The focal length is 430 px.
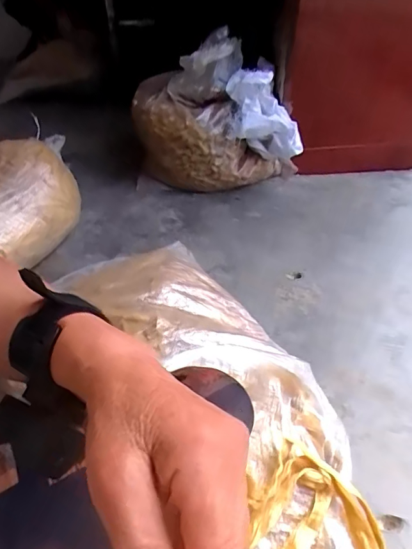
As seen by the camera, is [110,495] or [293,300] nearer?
[110,495]

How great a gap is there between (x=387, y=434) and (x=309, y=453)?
18.3cm

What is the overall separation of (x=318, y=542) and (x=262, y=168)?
107.2 cm

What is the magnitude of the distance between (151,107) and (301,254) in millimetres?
646

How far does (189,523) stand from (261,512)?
0.498 m

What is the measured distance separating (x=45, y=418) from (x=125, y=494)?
11.1 cm

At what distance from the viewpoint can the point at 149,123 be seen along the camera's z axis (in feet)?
4.369

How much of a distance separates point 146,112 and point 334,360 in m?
0.916

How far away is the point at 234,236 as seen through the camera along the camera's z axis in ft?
3.830

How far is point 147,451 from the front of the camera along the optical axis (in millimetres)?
183

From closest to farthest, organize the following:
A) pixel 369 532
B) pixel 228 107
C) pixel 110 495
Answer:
1. pixel 110 495
2. pixel 369 532
3. pixel 228 107

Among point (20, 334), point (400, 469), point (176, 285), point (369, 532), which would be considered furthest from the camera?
point (176, 285)

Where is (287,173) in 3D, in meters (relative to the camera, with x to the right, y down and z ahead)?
(0.272, -0.336, 1.445)

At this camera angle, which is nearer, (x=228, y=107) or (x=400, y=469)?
(x=400, y=469)

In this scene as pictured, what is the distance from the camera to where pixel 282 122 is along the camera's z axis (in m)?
1.231

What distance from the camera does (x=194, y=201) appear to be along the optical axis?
53.78 inches

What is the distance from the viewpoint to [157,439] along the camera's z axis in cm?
18.4

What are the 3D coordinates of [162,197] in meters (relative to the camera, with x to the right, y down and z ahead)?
(-0.138, -0.246, 1.381)

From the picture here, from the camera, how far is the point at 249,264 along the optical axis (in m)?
1.107

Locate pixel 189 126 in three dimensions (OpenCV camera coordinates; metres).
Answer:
(-0.048, -0.435, 1.271)

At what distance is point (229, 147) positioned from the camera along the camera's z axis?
4.240ft

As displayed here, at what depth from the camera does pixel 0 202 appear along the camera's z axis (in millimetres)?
1021

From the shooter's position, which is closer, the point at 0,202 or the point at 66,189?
the point at 0,202
